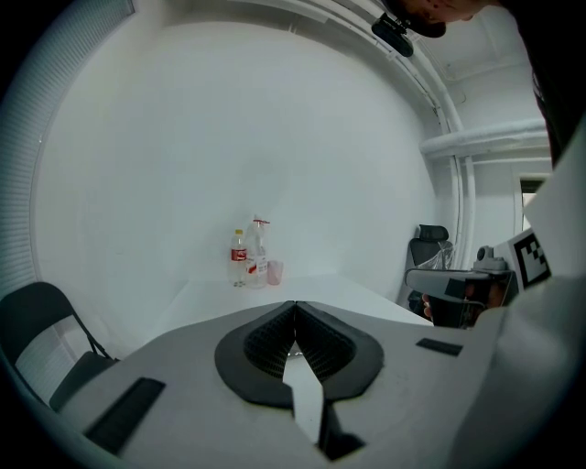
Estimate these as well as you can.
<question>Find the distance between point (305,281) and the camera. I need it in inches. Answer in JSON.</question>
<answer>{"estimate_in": 26.4}</answer>
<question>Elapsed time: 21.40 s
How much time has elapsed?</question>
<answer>The elapsed time is 21.40 s.</answer>
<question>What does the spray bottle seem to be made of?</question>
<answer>Clear plastic</answer>
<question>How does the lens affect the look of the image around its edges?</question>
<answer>Strong fisheye curving with dark corners</answer>
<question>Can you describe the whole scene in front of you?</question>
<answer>You are looking through a wide, round-edged view across a white table towards a plain white wall, with a bottle with a red label, a spray bottle and a pinkish cup grouped near the far end. Dark chairs stand to the left and right, and pipes run along the upper right. Part of a person wearing a dark cap shows at the top right, and your black gripper fingers are in the foreground.</answer>
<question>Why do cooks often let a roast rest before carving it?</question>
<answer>Resting helps the meat hold on to its juices when it is cut.</answer>
